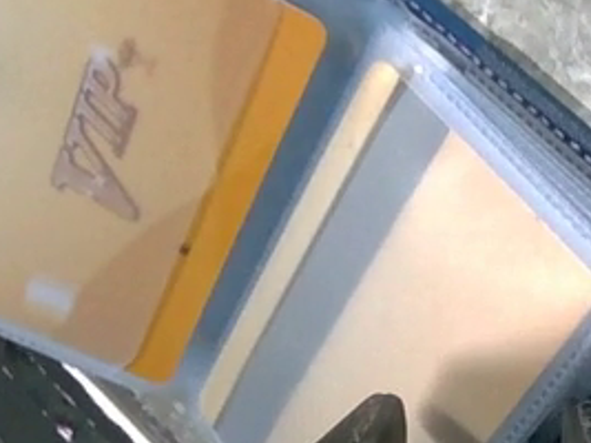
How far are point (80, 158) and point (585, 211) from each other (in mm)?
88

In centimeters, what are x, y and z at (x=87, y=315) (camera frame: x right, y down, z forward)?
(-3.8, 1.8, 19.4)

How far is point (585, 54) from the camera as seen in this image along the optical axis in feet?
0.461

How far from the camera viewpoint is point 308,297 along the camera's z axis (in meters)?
0.175

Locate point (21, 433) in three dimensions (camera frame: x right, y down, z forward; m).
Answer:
(-0.069, 0.055, 0.267)

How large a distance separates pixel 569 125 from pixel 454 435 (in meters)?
0.055

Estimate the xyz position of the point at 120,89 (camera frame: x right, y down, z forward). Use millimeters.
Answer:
(-27, -21, 170)

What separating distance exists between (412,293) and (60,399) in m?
0.124

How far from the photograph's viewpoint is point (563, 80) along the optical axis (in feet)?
0.471

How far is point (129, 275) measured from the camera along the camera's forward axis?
187 mm

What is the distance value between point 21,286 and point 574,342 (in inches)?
4.17

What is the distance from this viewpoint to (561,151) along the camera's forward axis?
0.460 ft

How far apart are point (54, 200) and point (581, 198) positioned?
0.094m

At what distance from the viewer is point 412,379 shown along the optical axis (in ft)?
0.531

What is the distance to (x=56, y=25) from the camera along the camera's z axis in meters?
0.167

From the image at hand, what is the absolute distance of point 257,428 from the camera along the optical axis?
0.624 feet

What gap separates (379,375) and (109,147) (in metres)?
0.060

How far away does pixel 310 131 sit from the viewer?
0.166m
